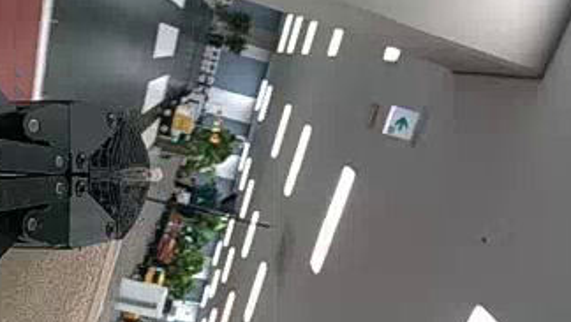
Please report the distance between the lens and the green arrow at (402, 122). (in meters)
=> Around 2.91 m
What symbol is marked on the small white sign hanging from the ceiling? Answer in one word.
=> Arrow
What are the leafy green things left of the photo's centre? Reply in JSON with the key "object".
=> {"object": "plants"}
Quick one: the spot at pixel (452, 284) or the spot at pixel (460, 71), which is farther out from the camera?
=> The spot at pixel (460, 71)
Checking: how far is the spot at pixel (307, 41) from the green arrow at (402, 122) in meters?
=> Around 6.12 m
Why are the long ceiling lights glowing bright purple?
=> They aren't purple; the long ceiling lights are glowing white.
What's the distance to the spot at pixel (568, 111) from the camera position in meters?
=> Around 1.77 m
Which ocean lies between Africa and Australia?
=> The Indian Ocean lies between Africa and Australia.
